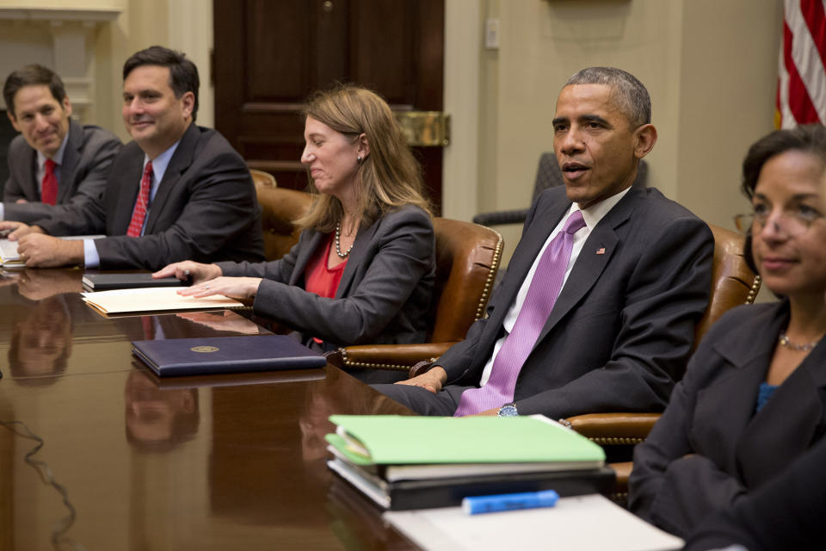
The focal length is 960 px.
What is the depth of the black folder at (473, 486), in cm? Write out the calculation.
Edges: (332, 470), (615, 481)
Real span parallel to the image plane: about 31.4 cm
Span in pixels = sqrt((615 - 332)^2 + (481 - 470)^2) = 283 px
Distance from the camera = focal length * real span / span in pixels = 960 * 31.4 / 283 = 106.5 cm
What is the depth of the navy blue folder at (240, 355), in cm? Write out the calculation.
Edges: (141, 362), (321, 353)
Real span parallel to the image plane: about 33.3 cm
Span in pixels = sqrt((321 - 141)^2 + (362 - 353)^2) = 180 px
Distance from the camera = focal length * real span / span in pixels = 960 * 33.3 / 180 = 177.6 cm
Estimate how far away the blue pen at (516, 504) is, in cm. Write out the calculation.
Edges: (461, 507), (559, 498)
Real span parallel to the image plane: about 10.6 cm
Span in pixels = sqrt((559 - 461)^2 + (507 - 498)^2) = 98 px
Distance from the camera = focal length * real span / span in pixels = 960 * 10.6 / 98 = 103.8 cm
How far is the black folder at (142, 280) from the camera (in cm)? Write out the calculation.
Edges: (82, 282), (190, 282)
Real span parallel to the image plane: about 30.2 cm
Span in pixels = 190 - 82 = 108 px
Distance from the camera = focal length * real span / span in pixels = 960 * 30.2 / 108 = 268.4 cm
